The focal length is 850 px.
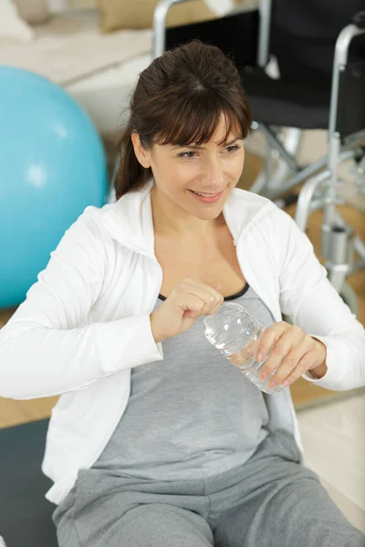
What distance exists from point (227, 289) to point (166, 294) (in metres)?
0.11

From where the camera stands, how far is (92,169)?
281 cm

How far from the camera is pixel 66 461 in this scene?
1.44m

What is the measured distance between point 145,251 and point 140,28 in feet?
9.40

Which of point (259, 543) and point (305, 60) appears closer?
point (259, 543)

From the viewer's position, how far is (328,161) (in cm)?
257

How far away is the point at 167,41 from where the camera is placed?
2863 millimetres

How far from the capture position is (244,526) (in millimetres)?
1365

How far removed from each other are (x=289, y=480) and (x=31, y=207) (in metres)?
1.47

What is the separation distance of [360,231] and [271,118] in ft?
2.56

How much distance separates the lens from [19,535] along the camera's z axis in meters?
1.67

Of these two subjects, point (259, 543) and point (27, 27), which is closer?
point (259, 543)

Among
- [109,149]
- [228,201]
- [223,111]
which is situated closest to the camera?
[223,111]

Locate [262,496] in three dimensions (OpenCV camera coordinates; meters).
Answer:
(0.13, 0.37, 1.40)

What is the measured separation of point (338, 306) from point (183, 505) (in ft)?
1.40

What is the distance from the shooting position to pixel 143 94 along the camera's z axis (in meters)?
1.31

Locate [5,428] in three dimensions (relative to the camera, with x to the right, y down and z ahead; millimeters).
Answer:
(-438, 384, 2100)

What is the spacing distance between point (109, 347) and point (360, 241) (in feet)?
6.46

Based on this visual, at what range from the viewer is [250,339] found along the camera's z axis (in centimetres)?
139

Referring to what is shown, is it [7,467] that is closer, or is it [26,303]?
[26,303]

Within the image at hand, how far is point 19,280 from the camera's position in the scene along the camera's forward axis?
271 centimetres

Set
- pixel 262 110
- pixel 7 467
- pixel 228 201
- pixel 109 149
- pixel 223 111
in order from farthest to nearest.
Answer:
1. pixel 109 149
2. pixel 262 110
3. pixel 7 467
4. pixel 228 201
5. pixel 223 111

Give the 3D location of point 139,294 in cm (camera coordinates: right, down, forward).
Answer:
(-7, 4, 141)
